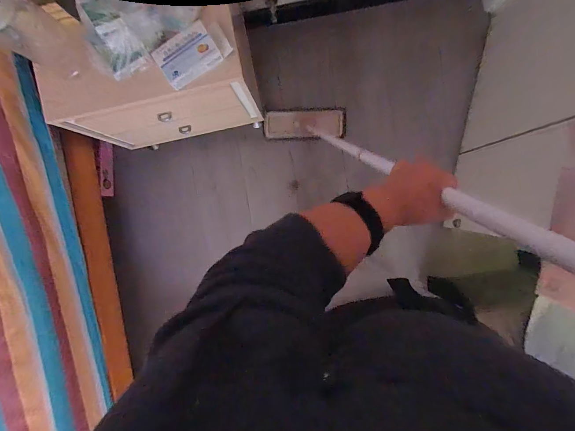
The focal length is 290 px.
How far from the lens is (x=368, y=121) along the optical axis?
118.0 cm

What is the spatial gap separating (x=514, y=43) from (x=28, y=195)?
1.521 metres

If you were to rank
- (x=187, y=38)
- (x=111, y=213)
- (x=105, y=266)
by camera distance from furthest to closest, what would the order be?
(x=111, y=213)
(x=105, y=266)
(x=187, y=38)

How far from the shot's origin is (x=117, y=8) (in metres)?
0.560

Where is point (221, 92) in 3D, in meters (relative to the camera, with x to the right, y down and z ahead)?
(-0.241, -0.447, 1.040)

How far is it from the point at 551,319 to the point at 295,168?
87.0cm

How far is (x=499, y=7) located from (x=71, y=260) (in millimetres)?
1554

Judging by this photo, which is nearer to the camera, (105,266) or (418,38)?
(105,266)

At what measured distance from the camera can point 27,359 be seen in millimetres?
699

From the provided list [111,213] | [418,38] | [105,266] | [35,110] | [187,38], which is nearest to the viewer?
[187,38]

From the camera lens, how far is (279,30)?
1.062 meters

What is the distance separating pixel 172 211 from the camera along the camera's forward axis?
1.157 metres

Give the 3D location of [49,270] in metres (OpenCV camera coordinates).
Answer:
(-0.620, 0.143, 0.744)

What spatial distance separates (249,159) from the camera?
1146 millimetres

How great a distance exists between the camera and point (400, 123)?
3.769ft

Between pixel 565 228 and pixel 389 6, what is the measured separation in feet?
3.082

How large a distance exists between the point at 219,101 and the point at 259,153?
238 millimetres

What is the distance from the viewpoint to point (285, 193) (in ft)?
3.851

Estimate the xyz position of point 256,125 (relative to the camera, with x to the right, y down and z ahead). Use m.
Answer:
(-0.122, -0.353, 1.122)

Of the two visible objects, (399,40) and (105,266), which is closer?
(105,266)

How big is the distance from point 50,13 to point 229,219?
0.757 m

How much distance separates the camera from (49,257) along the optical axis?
2.464ft

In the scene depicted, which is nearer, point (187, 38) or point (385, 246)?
point (187, 38)
